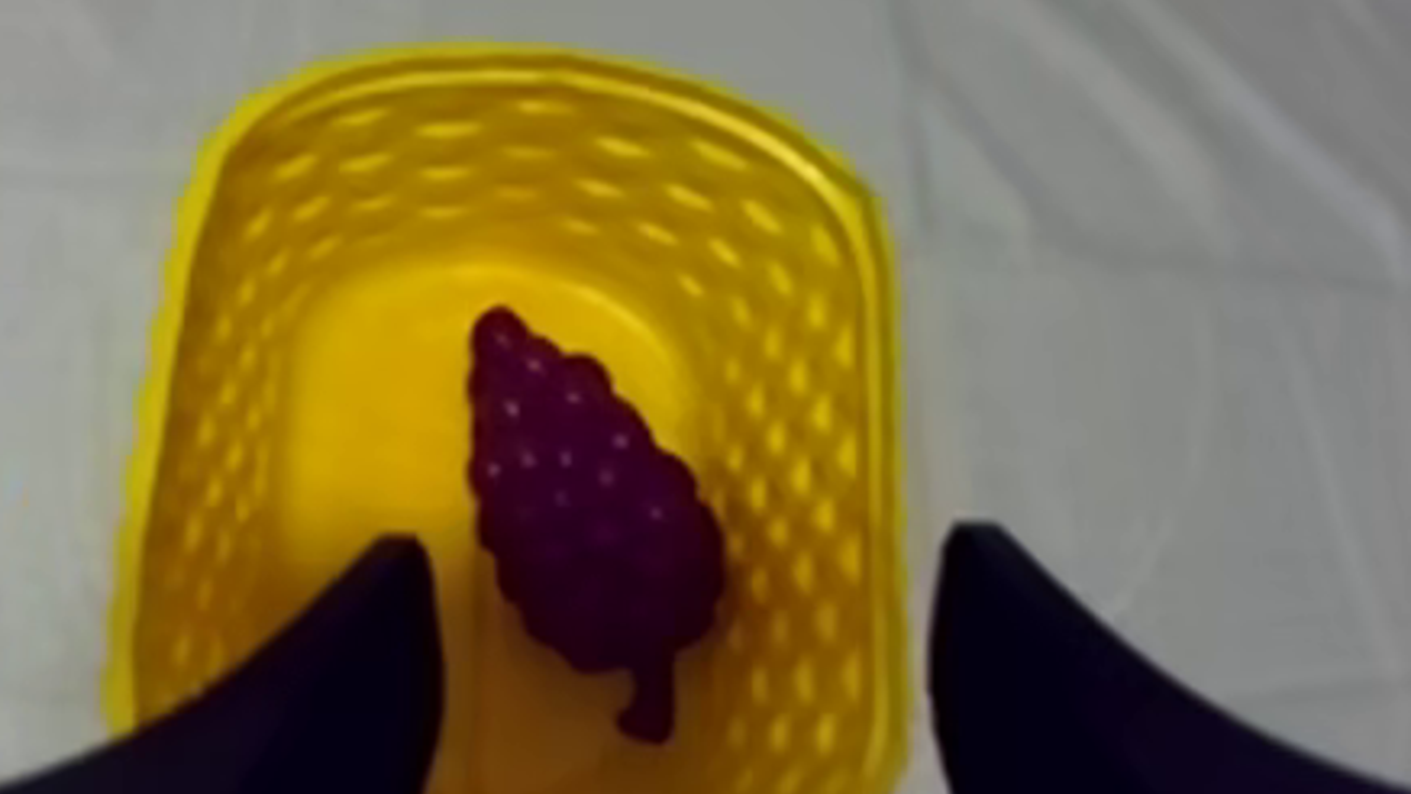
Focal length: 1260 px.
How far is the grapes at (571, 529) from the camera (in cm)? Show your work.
Physical span ≈ 6.3 cm
Edges: (502, 588), (667, 449)
Span in the image = √((667 − 502)² + (588 − 449)²) = 216 px
Distance = focal length × physical span ÷ span in the image = 1260 × 6.3 ÷ 216 = 36.8 cm
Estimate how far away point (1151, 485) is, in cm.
43.9
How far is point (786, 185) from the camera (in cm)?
33.9
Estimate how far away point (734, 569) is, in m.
0.368
